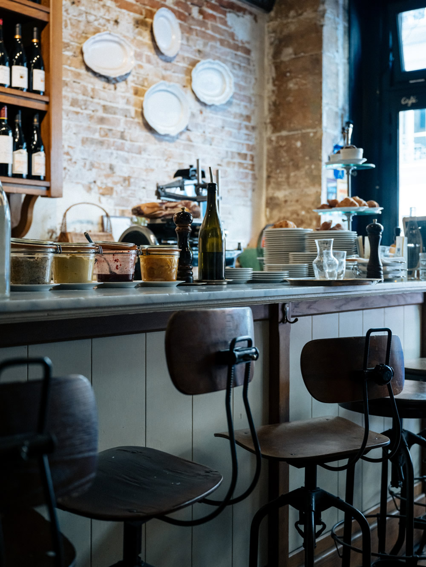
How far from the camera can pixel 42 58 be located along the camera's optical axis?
300cm

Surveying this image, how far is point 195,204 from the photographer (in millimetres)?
3461

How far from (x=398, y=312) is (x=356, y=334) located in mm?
372

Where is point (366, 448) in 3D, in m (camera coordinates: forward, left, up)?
(1.53, -0.39, -0.42)

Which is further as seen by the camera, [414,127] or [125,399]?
[414,127]

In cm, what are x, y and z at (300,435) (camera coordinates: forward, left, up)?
(164, -24, -41)

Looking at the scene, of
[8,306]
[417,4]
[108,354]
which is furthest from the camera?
[417,4]

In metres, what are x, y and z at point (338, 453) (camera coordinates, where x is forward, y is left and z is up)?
(1.47, -0.30, -0.41)

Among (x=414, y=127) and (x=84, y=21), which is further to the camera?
(x=414, y=127)

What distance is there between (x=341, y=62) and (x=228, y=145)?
3.96 feet

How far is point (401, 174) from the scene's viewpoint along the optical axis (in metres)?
5.02

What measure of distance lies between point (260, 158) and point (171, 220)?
2.07 meters

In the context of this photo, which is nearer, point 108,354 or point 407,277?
point 108,354

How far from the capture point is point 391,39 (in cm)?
504

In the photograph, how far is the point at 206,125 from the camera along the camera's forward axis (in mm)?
4582

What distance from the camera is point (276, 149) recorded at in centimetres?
508

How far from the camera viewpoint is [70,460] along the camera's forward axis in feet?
2.69

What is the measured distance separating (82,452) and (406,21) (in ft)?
16.7

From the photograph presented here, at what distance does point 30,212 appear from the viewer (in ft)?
10.6

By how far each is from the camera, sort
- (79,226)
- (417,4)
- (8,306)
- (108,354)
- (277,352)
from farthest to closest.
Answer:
(417,4), (79,226), (277,352), (108,354), (8,306)

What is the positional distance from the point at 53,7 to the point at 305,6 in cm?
260

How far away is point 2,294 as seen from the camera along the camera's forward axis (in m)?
1.21

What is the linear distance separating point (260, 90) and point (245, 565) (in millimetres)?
4070
